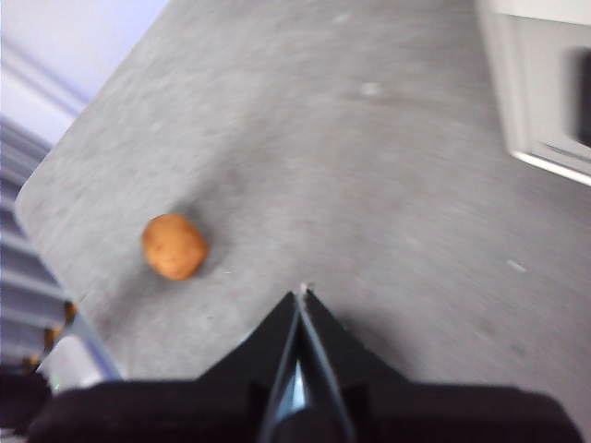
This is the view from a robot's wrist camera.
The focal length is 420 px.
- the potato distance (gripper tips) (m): 0.33
